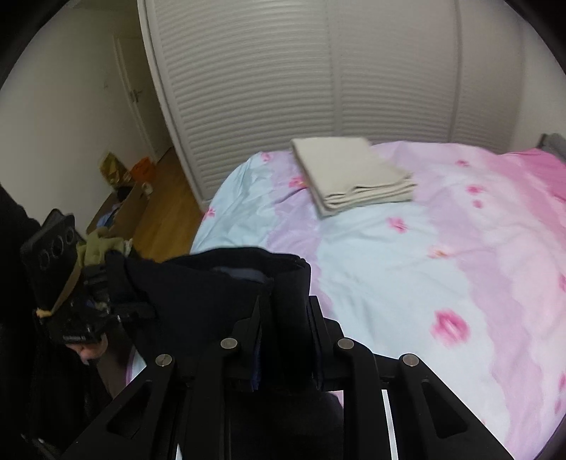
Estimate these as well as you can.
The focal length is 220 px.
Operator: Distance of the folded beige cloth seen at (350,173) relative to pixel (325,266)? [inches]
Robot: 9.5 inches
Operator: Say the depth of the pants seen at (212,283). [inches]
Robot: 7.3 inches
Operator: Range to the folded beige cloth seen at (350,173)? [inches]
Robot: 19.3 inches
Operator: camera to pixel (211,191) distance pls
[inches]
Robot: 52.0 inches
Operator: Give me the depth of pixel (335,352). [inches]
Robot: 2.9 inches
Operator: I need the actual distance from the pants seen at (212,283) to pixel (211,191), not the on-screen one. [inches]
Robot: 49.6 inches
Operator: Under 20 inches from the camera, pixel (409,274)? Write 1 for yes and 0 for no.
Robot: 1
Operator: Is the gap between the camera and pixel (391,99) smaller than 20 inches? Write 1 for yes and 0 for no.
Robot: 0
